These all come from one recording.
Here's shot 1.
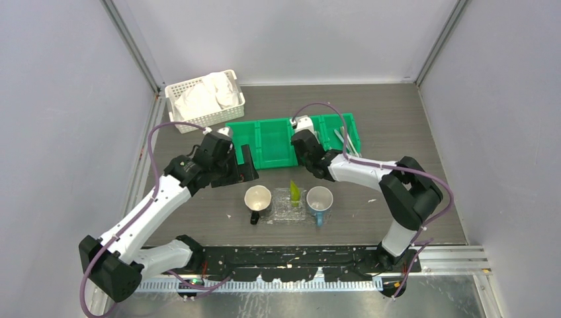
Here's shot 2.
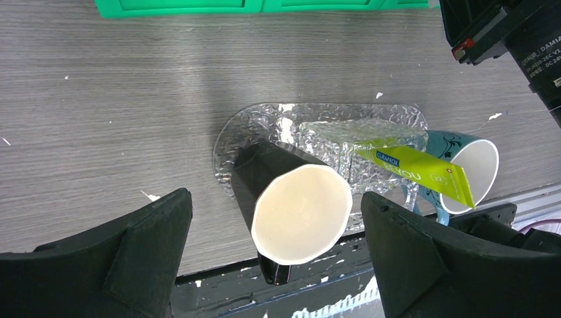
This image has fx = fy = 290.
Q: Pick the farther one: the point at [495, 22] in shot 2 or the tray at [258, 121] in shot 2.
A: The tray at [258, 121] in shot 2 is further.
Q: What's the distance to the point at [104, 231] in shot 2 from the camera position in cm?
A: Estimated at 9 cm.
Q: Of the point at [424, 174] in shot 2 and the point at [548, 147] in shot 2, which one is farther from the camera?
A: Probably the point at [548, 147] in shot 2.
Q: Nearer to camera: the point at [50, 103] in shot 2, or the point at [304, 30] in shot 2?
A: The point at [50, 103] in shot 2, it seems.
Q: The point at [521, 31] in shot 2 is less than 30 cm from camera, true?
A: Yes.
